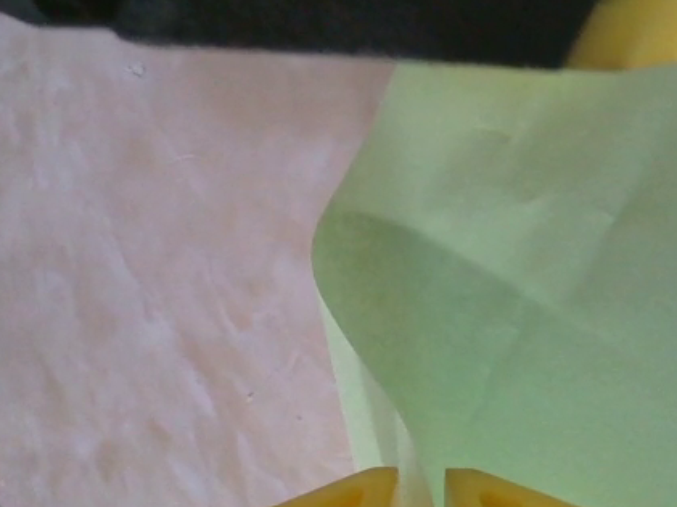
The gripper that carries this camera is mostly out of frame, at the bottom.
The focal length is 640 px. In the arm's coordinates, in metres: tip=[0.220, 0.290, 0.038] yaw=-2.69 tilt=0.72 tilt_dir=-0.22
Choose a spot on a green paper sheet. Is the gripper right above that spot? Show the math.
Green paper sheet: at (635, 295)
Where the gripper would land: (509, 449)
Error right in the picture ≈ 0.022 m
Error up in the picture ≈ 0.029 m
Picture right, in the arm's axes = (cos(yaw), sin(yaw)) = (cos(-2.69), sin(-2.69)) = (-0.900, -0.436)
Picture up, in the arm's axes = (-sin(yaw), cos(yaw)) = (0.436, -0.900)
Move = error right × picture right + error up × picture up = 0.022 × (-0.900, -0.436) + 0.029 × (0.436, -0.900) = (-0.007, -0.036) m
Target = tip + move = (0.220, 0.290) + (-0.007, -0.036) = (0.213, 0.254) m
Distance to move = √((-0.007)² + (-0.036)²) = 0.037 m
Lined up (within 0.02 m)? 0.037 ≥ 0.02, so no
